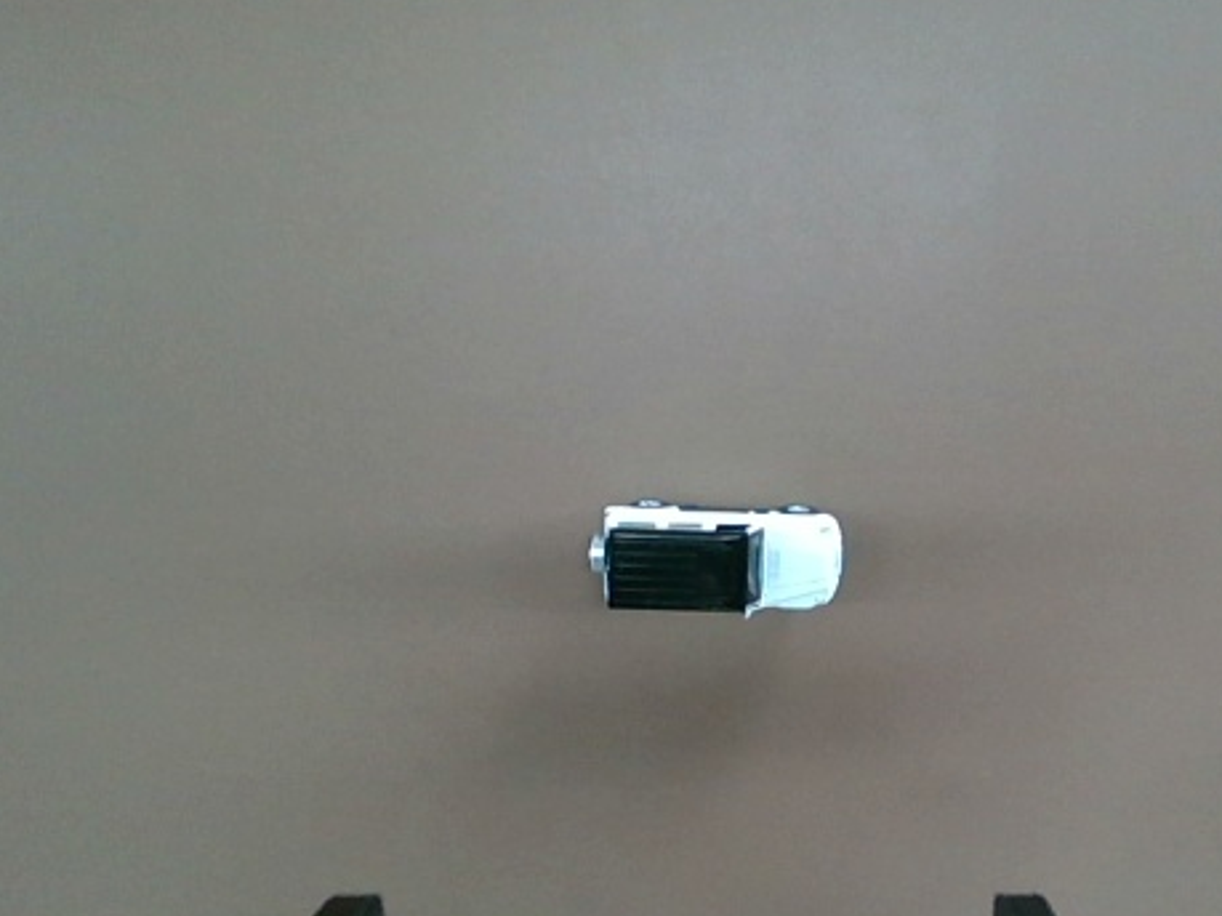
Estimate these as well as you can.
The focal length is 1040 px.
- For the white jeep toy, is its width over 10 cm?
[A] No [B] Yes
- A
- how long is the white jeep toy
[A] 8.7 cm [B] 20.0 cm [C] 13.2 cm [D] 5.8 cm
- C
